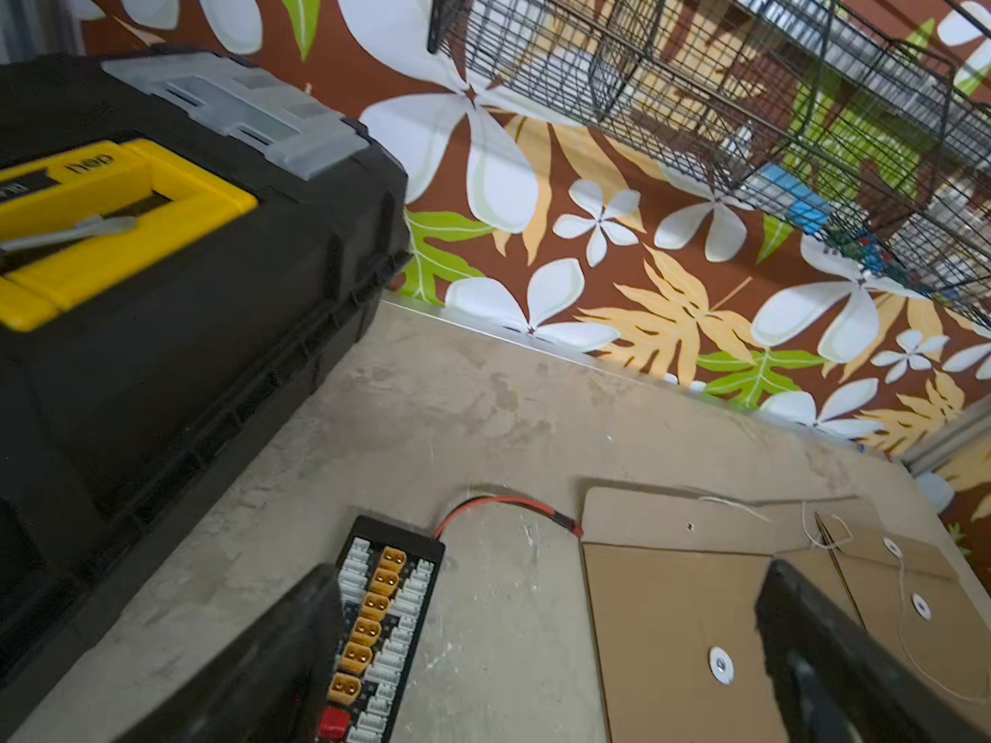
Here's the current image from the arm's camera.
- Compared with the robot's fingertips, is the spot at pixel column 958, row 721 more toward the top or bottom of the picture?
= Bottom
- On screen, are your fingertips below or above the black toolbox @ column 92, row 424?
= Below
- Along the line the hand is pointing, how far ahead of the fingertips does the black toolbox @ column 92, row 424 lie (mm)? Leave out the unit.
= 70
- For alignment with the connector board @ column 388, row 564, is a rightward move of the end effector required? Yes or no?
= No
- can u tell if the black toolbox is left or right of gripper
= left
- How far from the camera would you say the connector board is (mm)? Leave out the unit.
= 305
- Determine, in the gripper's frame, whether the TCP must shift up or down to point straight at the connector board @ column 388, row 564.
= down
